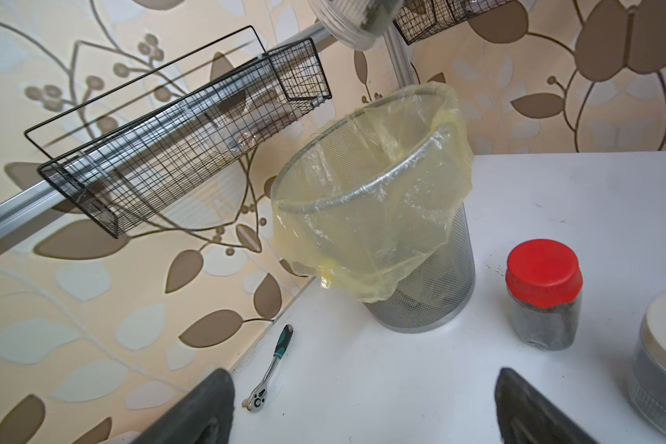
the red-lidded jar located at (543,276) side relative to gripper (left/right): Right.
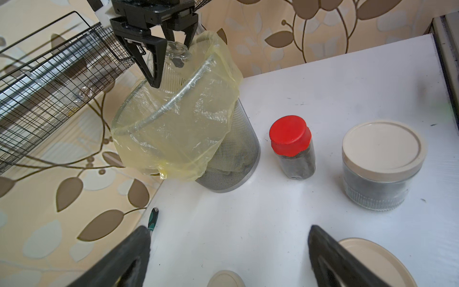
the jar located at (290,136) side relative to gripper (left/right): Right.
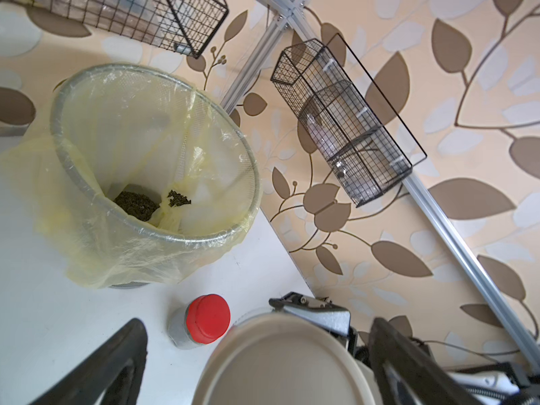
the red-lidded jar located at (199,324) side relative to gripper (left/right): Left.
